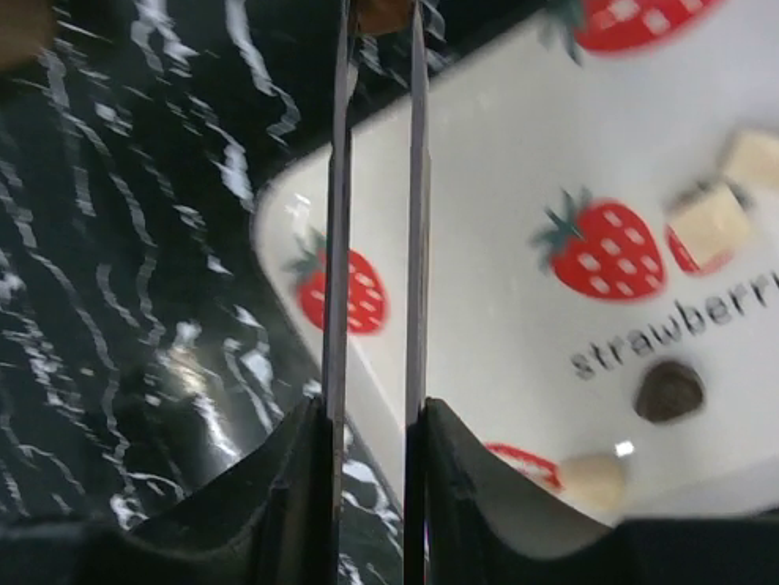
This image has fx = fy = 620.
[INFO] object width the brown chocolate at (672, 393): 0.035 meters.
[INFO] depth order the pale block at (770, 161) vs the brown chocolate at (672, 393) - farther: The brown chocolate.
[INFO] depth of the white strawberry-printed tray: 0.286 meters.
